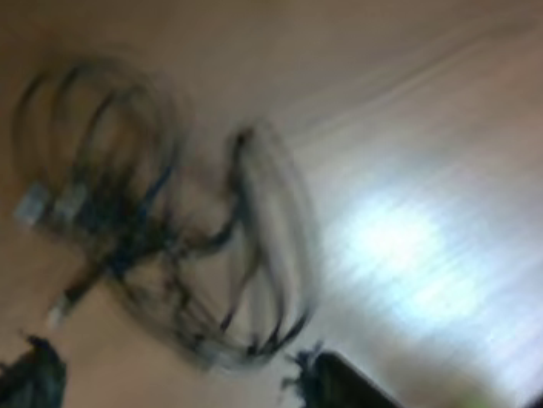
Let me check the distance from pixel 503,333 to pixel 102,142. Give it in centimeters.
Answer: 36.6
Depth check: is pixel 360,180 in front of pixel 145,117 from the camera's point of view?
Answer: No
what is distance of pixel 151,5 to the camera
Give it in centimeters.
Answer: 29.2
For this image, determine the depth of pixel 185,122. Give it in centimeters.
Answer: 30.9
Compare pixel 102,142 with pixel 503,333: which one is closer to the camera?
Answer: pixel 102,142
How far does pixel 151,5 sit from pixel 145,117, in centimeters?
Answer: 6.7
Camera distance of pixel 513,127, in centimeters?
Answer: 43.0
